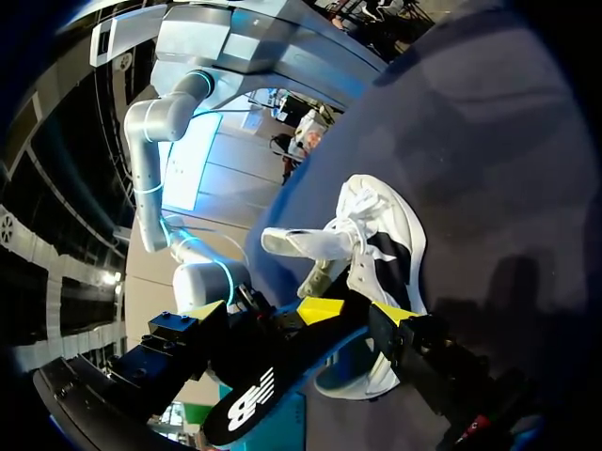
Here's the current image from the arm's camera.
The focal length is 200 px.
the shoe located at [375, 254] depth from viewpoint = 19 cm
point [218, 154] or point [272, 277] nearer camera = point [272, 277]
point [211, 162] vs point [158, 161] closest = point [158, 161]
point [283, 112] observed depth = 230 cm
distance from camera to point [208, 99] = 56 cm
